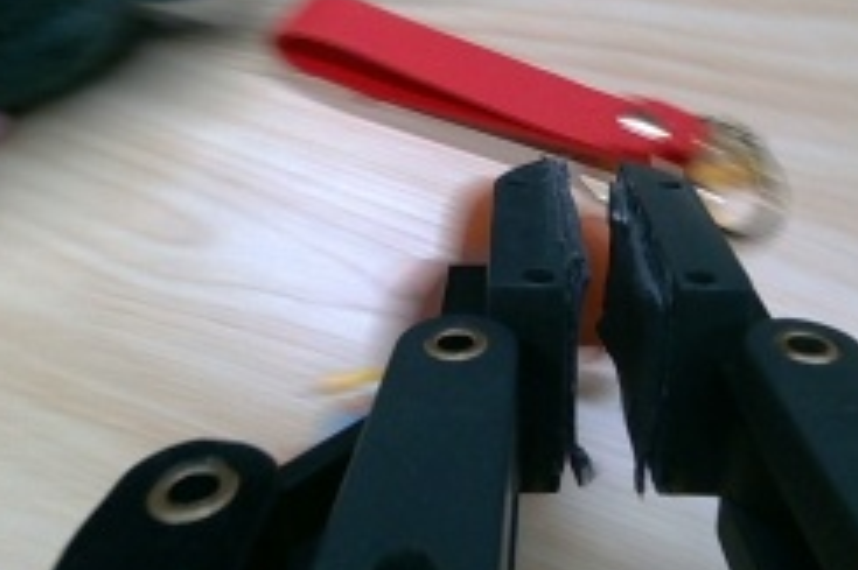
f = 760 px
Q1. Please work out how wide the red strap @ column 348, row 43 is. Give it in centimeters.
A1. 1.9

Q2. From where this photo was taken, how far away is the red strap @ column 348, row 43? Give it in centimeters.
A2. 18.2

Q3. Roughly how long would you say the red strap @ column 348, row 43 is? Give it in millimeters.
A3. 103

